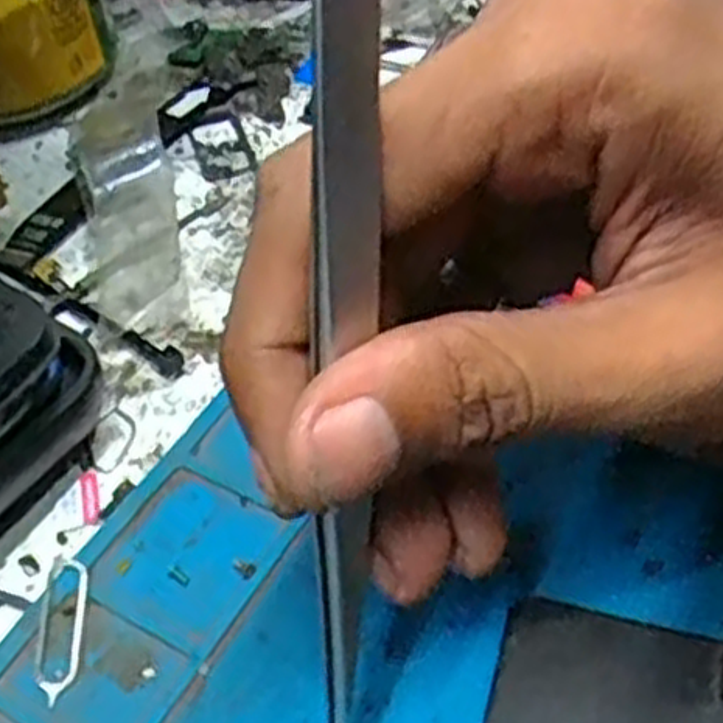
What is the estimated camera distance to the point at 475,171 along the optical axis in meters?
0.13

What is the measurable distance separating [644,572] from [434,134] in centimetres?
9.8

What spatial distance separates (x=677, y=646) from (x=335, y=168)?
0.10 metres

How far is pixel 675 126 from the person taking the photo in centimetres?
12.8

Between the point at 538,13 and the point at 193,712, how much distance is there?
0.401 ft

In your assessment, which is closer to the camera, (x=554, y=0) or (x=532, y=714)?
(x=554, y=0)

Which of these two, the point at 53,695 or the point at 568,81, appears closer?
the point at 568,81

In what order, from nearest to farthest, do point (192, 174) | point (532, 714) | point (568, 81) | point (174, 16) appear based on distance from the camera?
point (568, 81) → point (532, 714) → point (192, 174) → point (174, 16)

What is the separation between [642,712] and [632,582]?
0.02m

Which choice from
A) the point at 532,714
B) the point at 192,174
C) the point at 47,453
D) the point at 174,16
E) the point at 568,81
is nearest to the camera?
the point at 568,81

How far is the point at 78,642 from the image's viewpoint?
0.610 ft

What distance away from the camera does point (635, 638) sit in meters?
0.18

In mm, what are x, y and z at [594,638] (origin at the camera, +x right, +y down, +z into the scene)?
(39, 46, 178)

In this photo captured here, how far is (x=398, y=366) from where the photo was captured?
0.424ft

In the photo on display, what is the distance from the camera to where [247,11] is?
0.34 metres

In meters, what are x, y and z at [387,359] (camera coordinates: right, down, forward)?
(0.003, 0.000, 0.129)

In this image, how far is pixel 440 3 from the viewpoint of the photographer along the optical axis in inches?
13.14

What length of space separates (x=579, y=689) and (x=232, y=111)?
0.19 metres

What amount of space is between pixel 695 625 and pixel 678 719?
19 mm

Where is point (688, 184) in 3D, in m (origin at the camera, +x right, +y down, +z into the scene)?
(0.041, -0.022, 0.134)

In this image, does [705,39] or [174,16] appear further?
[174,16]

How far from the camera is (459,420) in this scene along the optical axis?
13.1cm

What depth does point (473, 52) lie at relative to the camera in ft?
0.42
